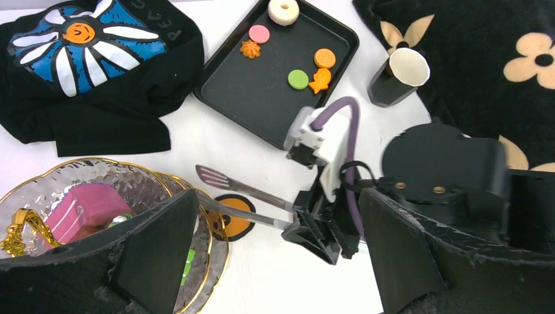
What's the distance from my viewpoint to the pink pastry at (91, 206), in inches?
8.5 in
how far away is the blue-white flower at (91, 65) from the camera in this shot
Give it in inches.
17.8 in
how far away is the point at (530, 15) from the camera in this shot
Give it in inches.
19.4 in
